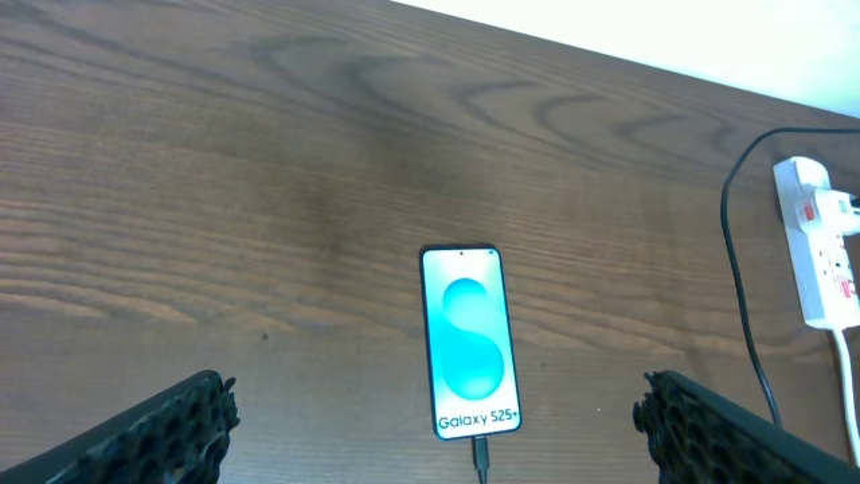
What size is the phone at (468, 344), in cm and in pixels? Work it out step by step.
Actual span ≈ 15.7 cm
Edges: (457, 247), (479, 435)
Span in pixels = √((479 - 457)² + (435 - 247)²) = 189 px
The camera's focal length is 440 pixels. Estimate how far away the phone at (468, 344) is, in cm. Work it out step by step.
Distance = focal length · actual span / span in pixels = 440 · 15.7 / 189 = 36.6 cm
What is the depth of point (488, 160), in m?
0.437
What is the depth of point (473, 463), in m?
0.351
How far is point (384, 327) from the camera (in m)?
0.362
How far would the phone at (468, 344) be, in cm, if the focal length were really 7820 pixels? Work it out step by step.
Distance = focal length · actual span / span in pixels = 7820 · 15.7 / 189 = 649.6 cm
